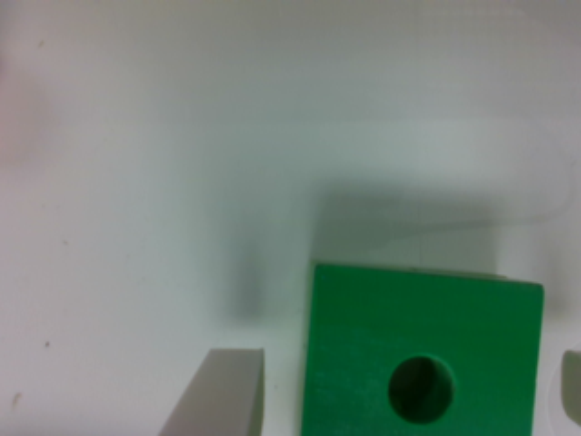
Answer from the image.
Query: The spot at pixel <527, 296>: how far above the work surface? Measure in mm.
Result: 30 mm.
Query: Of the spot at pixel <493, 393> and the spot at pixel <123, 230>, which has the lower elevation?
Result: The spot at pixel <123, 230>.
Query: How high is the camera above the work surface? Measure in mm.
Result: 174 mm.
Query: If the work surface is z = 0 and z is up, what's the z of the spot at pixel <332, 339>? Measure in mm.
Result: 30 mm.
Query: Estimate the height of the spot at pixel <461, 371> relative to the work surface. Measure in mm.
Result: 30 mm.
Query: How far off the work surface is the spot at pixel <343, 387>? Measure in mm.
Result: 29 mm.
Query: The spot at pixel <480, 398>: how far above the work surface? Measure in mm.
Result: 30 mm.
